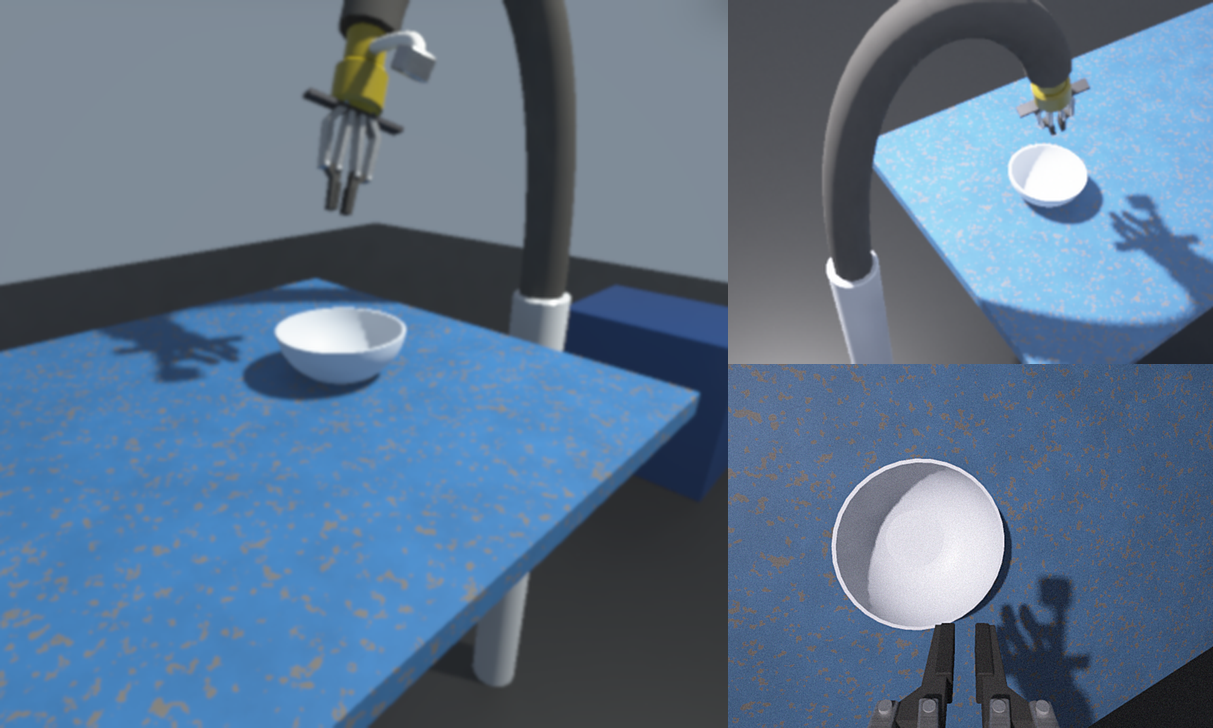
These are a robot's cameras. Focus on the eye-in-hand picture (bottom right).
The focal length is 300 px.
Operator: Which has the lower depth value, the bowl @ (918,544) or the point at (1063,654)?
Robot: The bowl @ (918,544)
Operator: With the point at (907,404) as zero, what's the depth of the point at (1165,459)?
Robot: 12.7 cm
Operator: depth of the point at (1011,611)
Robot: 38.0 cm
Operator: If I'm looking through this camera, how far away is the point at (919,489)?
Robot: 30.3 cm
Operator: How far is the point at (875,448) from me, looking through this camera?
Robot: 29.5 cm
Operator: What's the range from the camera to the point at (860,480)?
Robot: 29.5 cm
Operator: Estimate how far the point at (907,404) lies from the bowl @ (918,544) in the physical scene.
Robot: 13.9 cm
